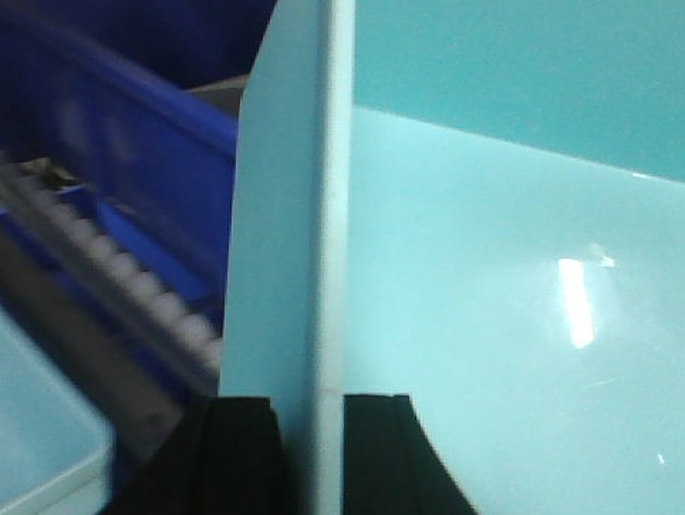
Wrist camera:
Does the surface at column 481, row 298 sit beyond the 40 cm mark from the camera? No
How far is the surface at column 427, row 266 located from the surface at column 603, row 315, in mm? About 64 mm
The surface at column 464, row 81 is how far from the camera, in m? About 0.228 m
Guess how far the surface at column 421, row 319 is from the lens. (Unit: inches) About 8.6 in
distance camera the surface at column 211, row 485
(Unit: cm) About 8.4 cm
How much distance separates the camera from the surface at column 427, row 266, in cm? About 22.3 cm
